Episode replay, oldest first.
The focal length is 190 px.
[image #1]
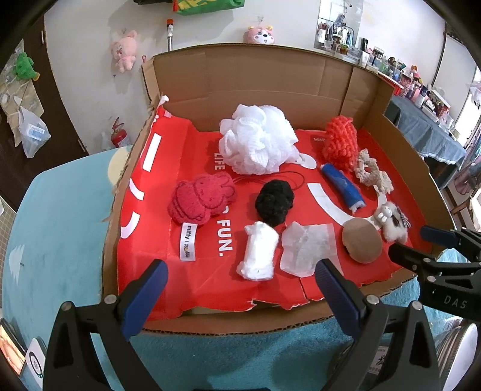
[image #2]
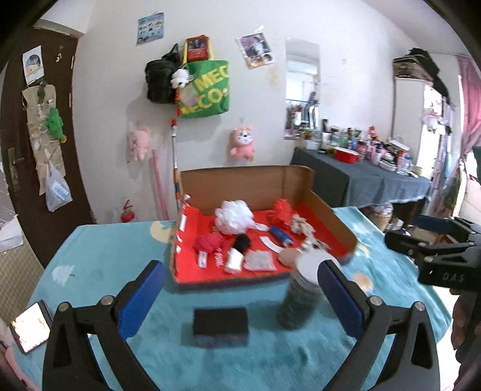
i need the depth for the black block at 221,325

The depth of the black block at 221,325 is 7.4 inches.

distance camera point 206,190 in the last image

The camera sees point 206,190 in the last image at a depth of 19.3 inches.

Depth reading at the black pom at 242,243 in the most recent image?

The black pom at 242,243 in the most recent image sits 15.0 inches from the camera.

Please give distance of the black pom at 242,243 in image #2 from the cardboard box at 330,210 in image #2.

The distance from the black pom at 242,243 in image #2 to the cardboard box at 330,210 in image #2 is 8.9 inches.

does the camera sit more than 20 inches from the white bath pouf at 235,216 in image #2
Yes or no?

No

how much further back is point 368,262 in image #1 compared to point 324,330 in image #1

Subtracting the depth of point 324,330 in image #1 from that of point 368,262 in image #1 gives 1.0 inches.

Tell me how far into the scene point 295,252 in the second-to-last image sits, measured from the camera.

The distance between the lens and point 295,252 in the second-to-last image is 6.2 inches.

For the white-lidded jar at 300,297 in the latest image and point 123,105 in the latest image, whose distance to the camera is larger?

Between the white-lidded jar at 300,297 in the latest image and point 123,105 in the latest image, the greater distance from the camera belongs to point 123,105 in the latest image.

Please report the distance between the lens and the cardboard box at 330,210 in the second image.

The distance between the lens and the cardboard box at 330,210 in the second image is 16.1 inches.

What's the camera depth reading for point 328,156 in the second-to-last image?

Seen from the camera, point 328,156 in the second-to-last image lies at a depth of 9.3 inches.

